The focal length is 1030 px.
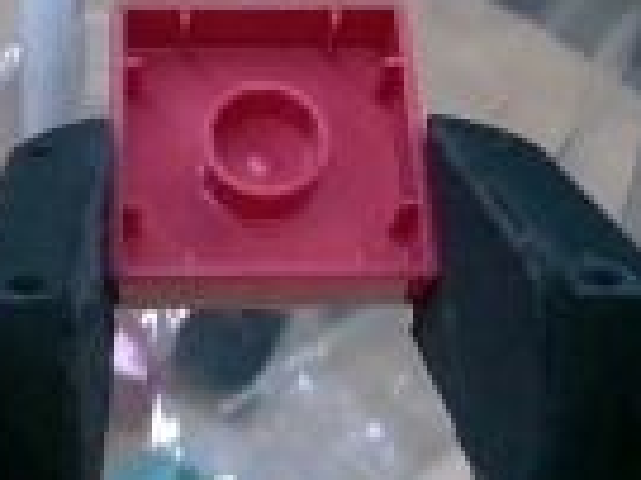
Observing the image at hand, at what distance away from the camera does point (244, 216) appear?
0.107 metres

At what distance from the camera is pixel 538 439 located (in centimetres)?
7.9

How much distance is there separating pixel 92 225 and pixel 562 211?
0.126ft

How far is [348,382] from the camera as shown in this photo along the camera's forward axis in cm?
35.6

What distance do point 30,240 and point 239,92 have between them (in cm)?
3.7

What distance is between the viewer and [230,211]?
107 millimetres

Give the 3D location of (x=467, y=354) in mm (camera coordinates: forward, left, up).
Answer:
(93, -12, -10)

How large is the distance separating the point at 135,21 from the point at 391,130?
3.2 cm

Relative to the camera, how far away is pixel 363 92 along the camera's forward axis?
0.393 ft

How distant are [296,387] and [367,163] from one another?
242 mm

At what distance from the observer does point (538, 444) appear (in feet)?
0.261

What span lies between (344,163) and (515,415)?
3.9 cm

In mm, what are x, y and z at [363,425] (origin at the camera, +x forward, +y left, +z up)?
(346, -12, -59)

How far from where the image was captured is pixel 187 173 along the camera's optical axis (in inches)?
4.33

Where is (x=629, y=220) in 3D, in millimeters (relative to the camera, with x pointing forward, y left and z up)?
(370, -104, 7)

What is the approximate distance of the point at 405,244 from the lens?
107 mm

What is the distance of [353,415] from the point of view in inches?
13.67

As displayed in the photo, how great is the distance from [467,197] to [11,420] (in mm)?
43
